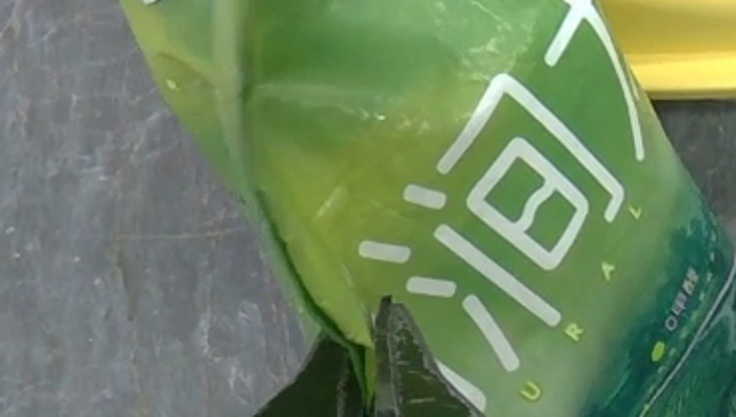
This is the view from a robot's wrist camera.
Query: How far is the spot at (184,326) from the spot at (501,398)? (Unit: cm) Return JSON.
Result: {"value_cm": 29.9}
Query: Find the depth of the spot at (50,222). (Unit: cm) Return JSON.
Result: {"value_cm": 49.1}
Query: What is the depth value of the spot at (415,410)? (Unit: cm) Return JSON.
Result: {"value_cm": 9.7}
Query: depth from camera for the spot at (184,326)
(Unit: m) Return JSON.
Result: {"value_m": 0.435}
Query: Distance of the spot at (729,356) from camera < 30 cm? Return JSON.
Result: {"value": true}
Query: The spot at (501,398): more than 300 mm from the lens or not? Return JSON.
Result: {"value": false}
